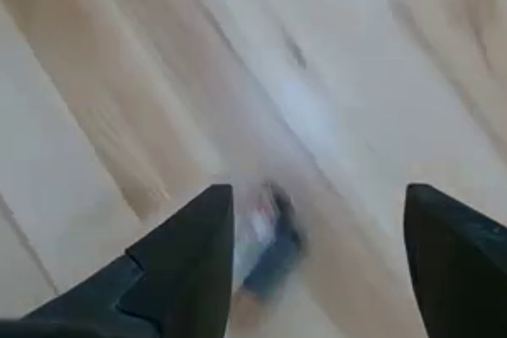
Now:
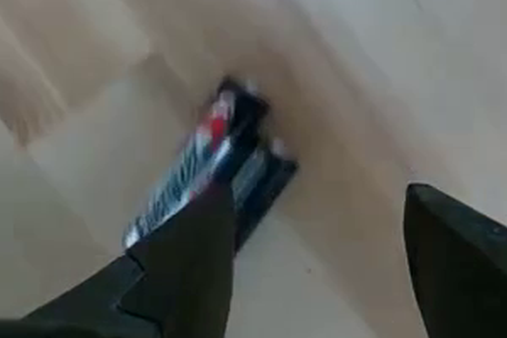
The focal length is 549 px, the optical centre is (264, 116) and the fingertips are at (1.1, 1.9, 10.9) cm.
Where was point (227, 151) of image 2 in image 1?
[271, 236]
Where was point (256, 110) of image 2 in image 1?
[285, 207]
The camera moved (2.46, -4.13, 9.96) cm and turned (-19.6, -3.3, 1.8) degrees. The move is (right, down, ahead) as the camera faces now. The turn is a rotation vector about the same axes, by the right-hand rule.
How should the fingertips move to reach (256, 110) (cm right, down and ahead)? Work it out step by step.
In image 1: (285, 207)
Lens distortion: small
With the camera's turn undone = (285, 207) rotated by (19.6, 3.3, -1.8) degrees = (317, 16)
Shift in y = 16 - 110 = -94 px
Pixels from centre = 16 - 116 = -100 px
Depth = (focal length * move down - pixels from centre * move ahead) / shift = (549 * (-4.13) - (-100) * 9.96) / (-94) = (-2267.37 - (-996)) / (-94) = -1271.37 / (-94) = 13.5 cm
Right of the camera = (x - centre x) * depth / focal length = (256 - 264) * 13.5 / 549 = -0.2 cm
Down from the camera = (y - centre y) * depth / focal length = (110 - 116) * 13.5 / 549 = -0.1 cm
From the fingertips = (right, down, depth) - fingertips = (-0.2, -0.1, 13.5) - (1.1, 1.9, 10.9) = (-1.3, -2.0, 2.6) cm
Would closing now pinch that exact spot? no
